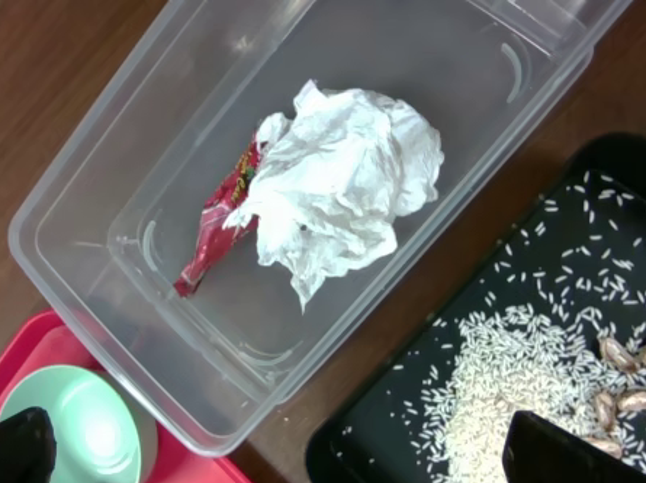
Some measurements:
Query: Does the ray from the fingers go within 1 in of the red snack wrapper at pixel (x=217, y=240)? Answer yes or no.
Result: no
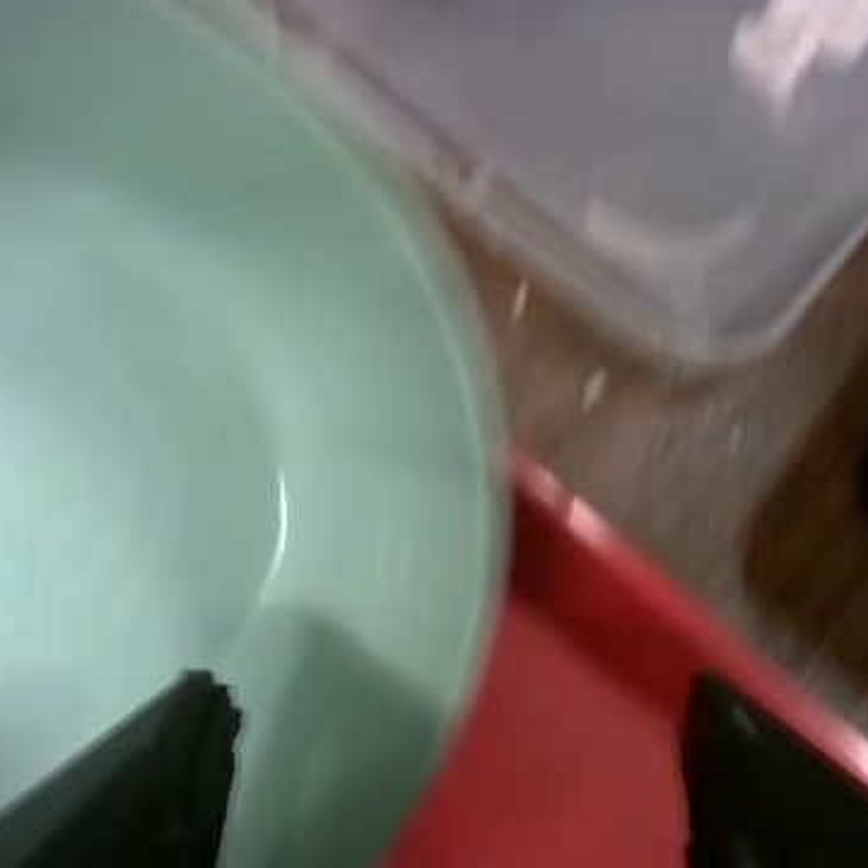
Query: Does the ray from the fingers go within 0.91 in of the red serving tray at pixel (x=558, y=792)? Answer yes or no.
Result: no
